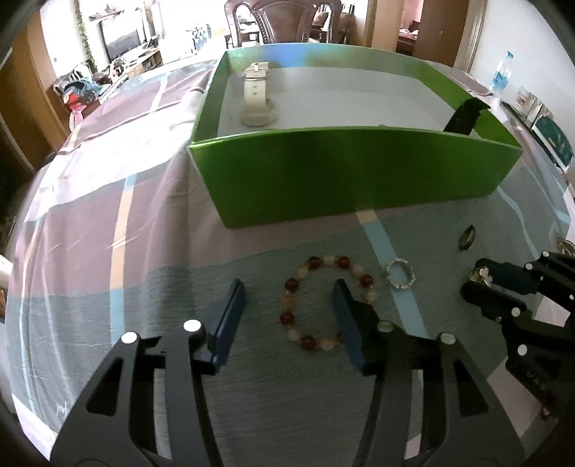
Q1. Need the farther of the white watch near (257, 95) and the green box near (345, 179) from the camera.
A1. The white watch.

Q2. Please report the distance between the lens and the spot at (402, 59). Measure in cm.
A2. 21.1 centimetres.

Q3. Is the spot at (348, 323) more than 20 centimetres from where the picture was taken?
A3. No.

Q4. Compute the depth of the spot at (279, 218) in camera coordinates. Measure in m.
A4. 0.147 metres.

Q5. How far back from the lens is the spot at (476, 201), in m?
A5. 0.164 metres.

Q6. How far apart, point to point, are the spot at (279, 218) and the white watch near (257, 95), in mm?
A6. 115 millimetres.

